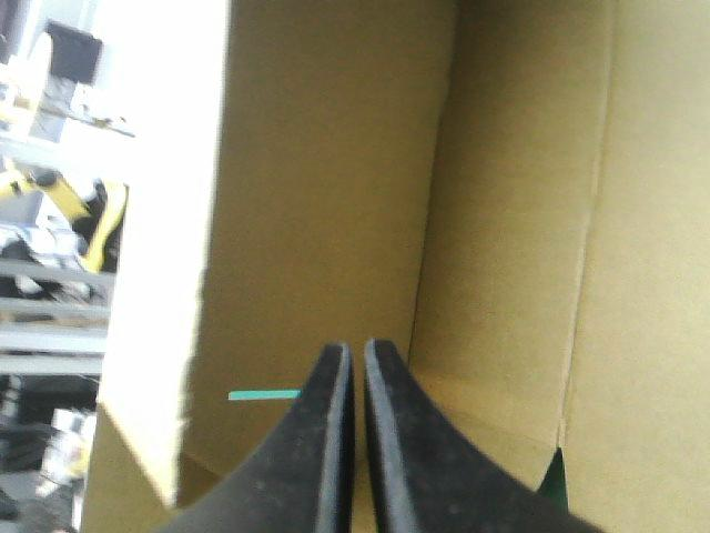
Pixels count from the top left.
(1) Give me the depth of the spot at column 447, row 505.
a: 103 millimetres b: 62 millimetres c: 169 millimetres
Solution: b
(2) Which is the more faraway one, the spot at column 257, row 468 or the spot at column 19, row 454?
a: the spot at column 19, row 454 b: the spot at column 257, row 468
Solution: a
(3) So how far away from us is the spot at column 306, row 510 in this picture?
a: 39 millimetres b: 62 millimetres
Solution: b
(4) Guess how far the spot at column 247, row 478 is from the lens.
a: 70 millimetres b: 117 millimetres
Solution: a
